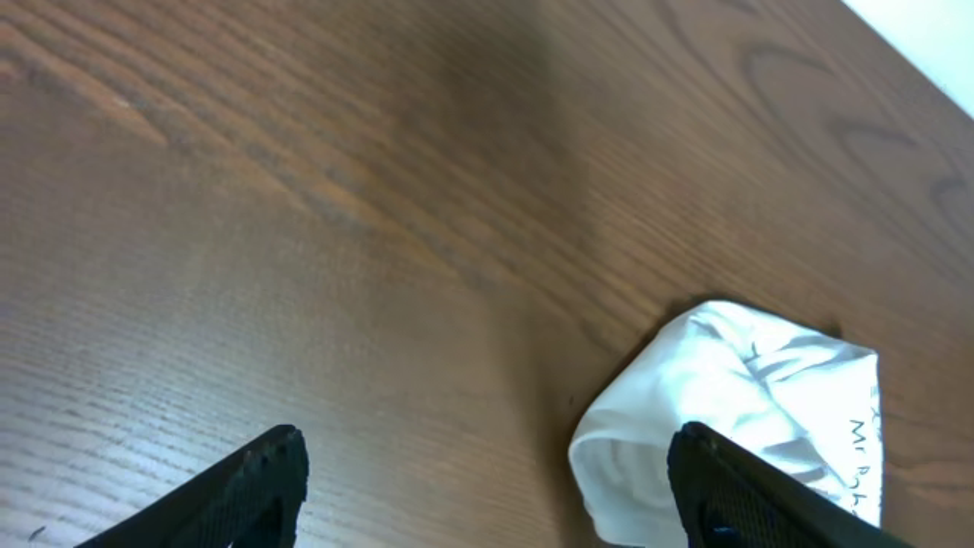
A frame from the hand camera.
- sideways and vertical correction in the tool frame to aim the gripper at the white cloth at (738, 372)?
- 15 centimeters right, 11 centimeters down
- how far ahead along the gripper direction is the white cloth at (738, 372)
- 17 centimeters
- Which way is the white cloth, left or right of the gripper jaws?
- Right
